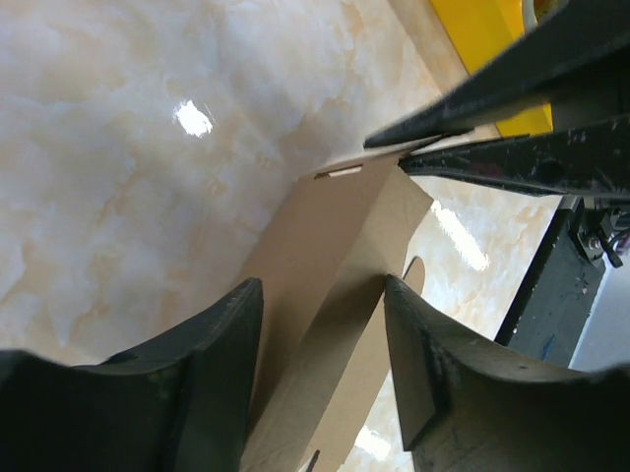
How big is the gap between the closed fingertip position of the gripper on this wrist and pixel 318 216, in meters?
0.035

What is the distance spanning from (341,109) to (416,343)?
17.3 cm

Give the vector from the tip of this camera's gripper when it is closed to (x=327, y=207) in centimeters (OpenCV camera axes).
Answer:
(0.2, -3.2, 1.8)

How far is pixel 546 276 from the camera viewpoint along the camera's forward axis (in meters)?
0.383

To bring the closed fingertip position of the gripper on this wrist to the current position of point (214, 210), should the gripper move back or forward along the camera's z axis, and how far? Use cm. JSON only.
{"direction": "forward", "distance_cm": 4.2}

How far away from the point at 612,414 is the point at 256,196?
18.3cm

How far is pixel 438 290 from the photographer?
0.293m

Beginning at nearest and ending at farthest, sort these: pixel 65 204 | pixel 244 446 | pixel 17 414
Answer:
pixel 17 414 → pixel 244 446 → pixel 65 204

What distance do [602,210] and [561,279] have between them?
0.098 meters

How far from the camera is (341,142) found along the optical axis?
0.760 feet

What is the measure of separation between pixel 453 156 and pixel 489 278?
0.228 m

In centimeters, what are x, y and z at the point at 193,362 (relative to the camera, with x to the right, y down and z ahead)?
(-2.3, 2.3, 7.0)

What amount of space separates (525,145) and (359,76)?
14.5 cm

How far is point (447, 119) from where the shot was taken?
0.444 ft

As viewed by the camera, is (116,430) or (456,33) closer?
(116,430)

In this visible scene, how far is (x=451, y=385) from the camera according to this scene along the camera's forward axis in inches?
2.62

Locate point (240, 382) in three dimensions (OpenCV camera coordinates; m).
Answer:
(-0.022, 0.040, 0.104)

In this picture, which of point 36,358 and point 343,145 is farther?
point 343,145

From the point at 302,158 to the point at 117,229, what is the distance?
4.02 inches

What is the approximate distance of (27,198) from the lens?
148 millimetres

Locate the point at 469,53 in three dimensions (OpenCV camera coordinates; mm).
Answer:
(108, -133, 277)

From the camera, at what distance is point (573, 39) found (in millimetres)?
98

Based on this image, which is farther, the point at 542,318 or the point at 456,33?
the point at 542,318

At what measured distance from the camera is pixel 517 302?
36.4cm

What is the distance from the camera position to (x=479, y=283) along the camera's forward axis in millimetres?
323

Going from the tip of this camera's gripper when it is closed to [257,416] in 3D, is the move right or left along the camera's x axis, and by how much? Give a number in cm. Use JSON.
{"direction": "left", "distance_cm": 2.1}

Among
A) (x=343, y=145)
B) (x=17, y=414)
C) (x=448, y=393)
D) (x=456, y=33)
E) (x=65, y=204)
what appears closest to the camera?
(x=17, y=414)
